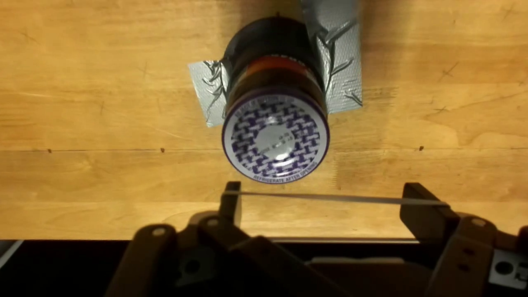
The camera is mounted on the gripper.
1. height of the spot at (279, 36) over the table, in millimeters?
27
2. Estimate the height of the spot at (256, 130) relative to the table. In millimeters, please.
136
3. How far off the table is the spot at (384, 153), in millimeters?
0
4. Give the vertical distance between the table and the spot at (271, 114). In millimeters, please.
136
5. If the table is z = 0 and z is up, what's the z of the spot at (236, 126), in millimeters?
137
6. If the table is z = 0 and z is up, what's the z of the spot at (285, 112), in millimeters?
136
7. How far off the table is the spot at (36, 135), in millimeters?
0
